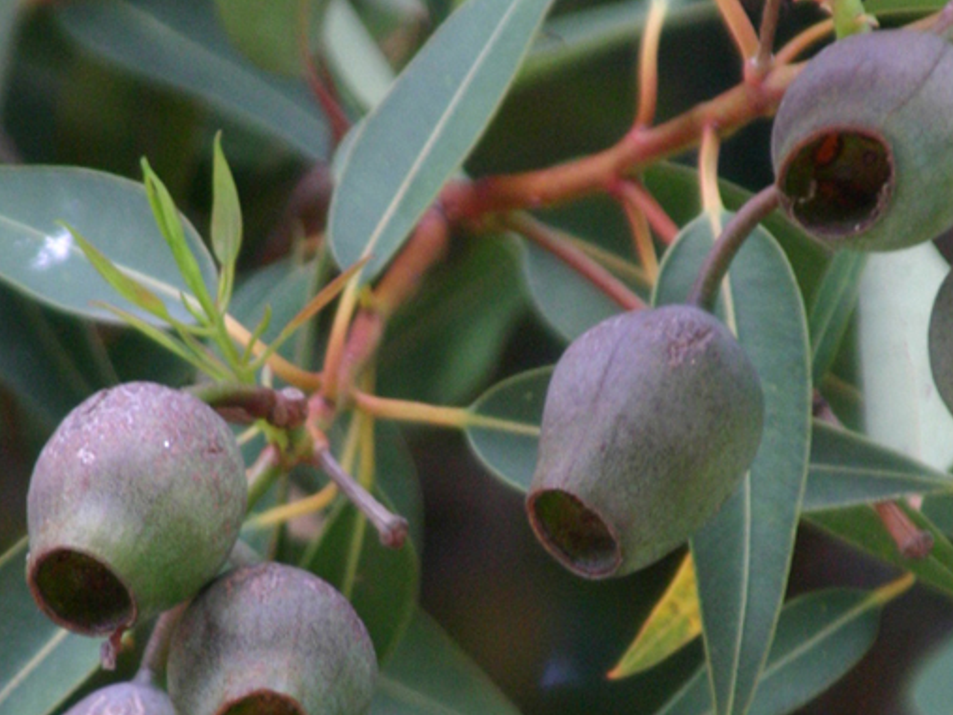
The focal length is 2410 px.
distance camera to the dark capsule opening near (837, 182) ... 263 millimeters
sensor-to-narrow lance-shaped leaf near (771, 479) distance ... 282 millimeters
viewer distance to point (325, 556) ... 338 millimeters
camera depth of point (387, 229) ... 325 millimeters
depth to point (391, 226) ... 324 millimeters
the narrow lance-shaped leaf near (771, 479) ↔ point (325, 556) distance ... 80 millimeters
